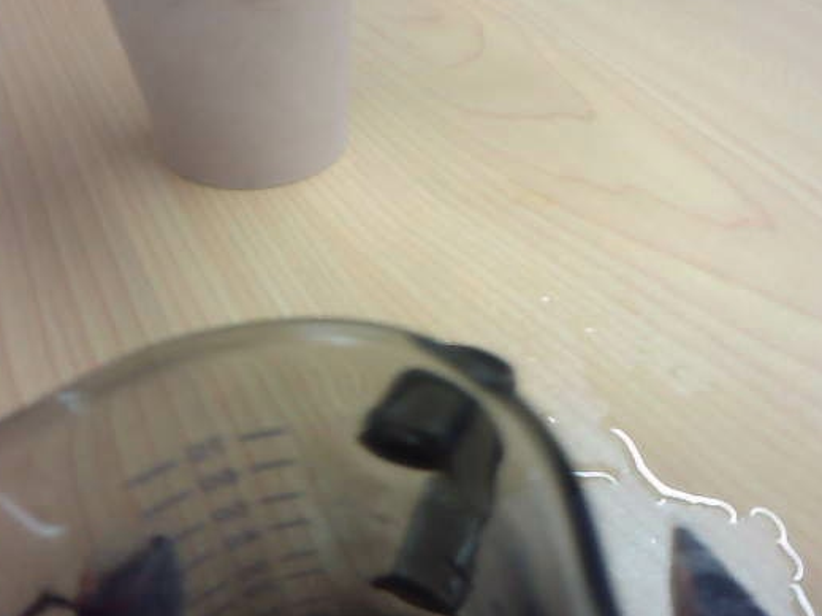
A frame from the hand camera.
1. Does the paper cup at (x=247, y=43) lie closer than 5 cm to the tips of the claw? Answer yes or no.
no
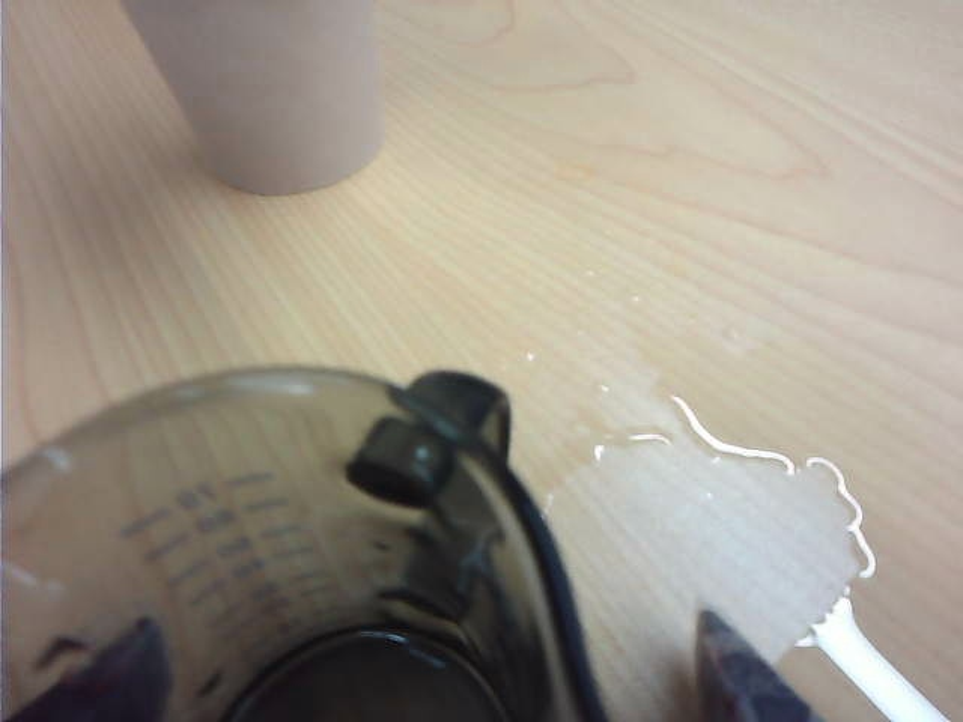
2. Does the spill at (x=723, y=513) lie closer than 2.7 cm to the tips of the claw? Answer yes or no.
no
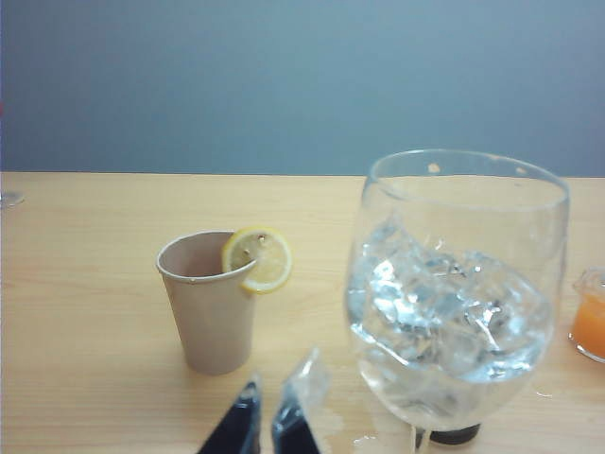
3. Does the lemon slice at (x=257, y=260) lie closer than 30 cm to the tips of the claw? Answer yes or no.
yes
